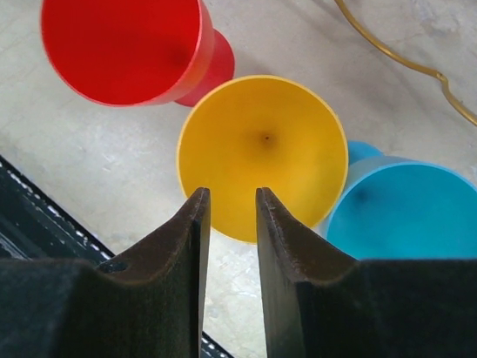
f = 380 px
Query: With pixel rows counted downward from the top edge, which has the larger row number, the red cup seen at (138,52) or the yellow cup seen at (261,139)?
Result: the yellow cup
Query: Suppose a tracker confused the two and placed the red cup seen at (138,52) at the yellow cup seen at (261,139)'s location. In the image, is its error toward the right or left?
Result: right
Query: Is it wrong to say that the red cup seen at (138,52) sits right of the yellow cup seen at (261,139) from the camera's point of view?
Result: yes
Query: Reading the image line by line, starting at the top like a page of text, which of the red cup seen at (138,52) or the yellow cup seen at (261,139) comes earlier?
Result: the red cup
